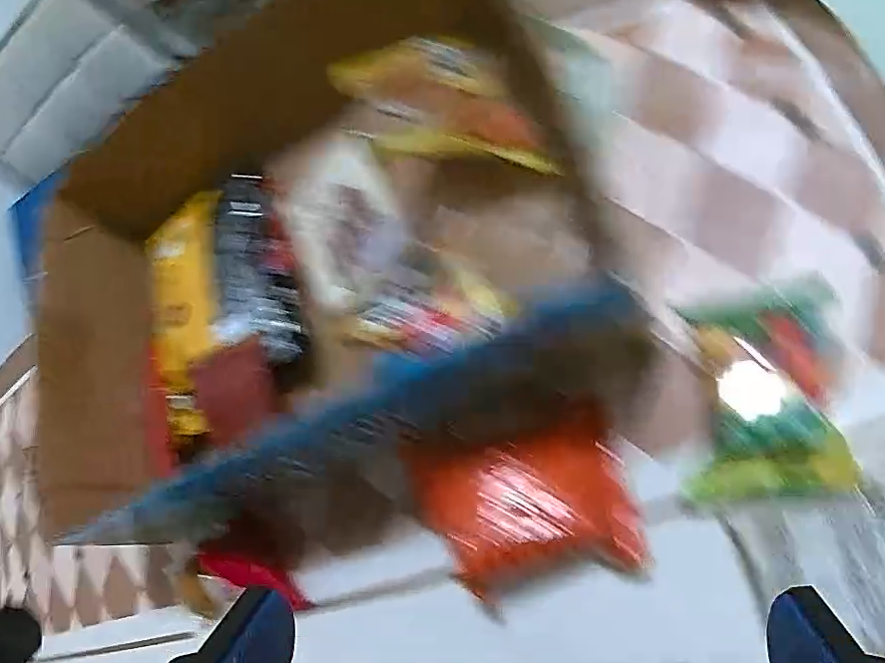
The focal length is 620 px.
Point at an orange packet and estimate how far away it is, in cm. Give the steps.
Position in the image: (534, 506)
Endpoints: (434, 533), (627, 485)
Apparent size = √((627 − 434)² + (533 − 485)²) = 199 px
True size ≈ 9.0 cm
Distance from the camera = focal length × true size / apparent size = 620 × 9.0 / 199 = 28.0 cm
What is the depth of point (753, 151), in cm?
28.5
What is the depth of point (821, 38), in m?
0.28
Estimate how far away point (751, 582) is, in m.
0.26
